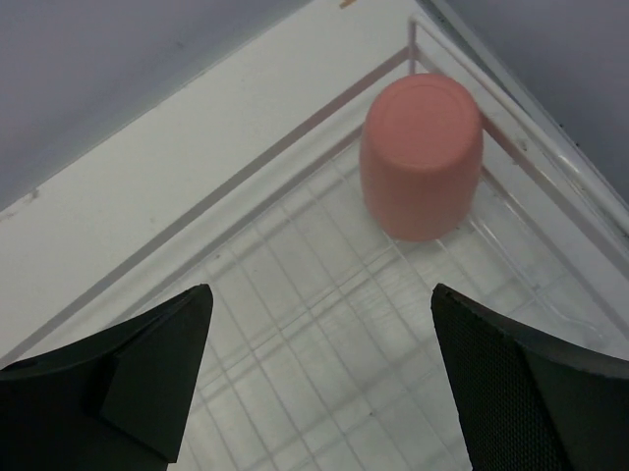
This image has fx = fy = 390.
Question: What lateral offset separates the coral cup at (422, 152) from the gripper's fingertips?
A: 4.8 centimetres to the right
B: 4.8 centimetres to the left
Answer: A

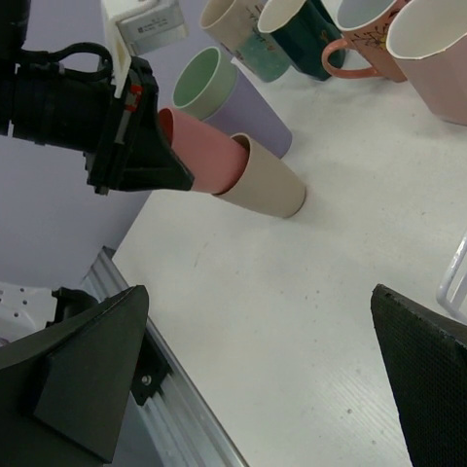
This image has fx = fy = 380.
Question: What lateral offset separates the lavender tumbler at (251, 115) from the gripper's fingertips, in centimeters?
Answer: 1.1 centimetres to the left

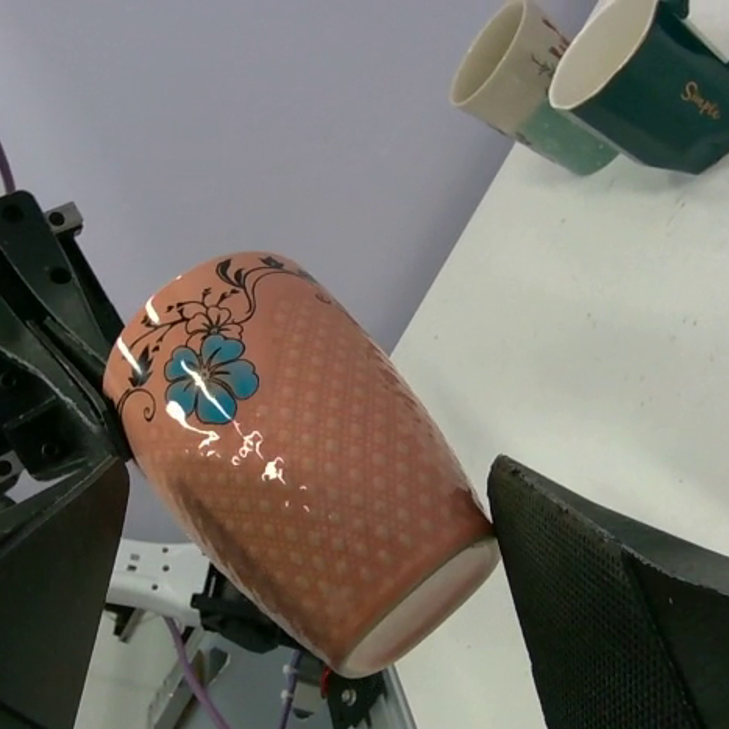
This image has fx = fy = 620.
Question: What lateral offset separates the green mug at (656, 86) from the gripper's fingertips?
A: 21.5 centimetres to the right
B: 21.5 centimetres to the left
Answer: A

